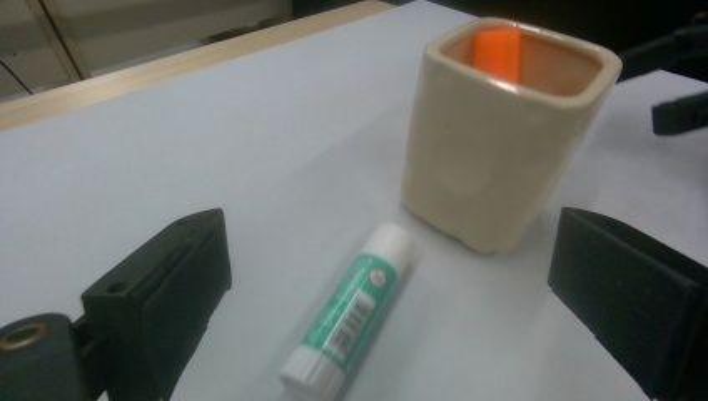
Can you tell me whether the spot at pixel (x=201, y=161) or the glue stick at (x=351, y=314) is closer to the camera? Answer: the glue stick at (x=351, y=314)
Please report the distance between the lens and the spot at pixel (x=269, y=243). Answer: 0.222 m
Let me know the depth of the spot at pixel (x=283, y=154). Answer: 0.285 m
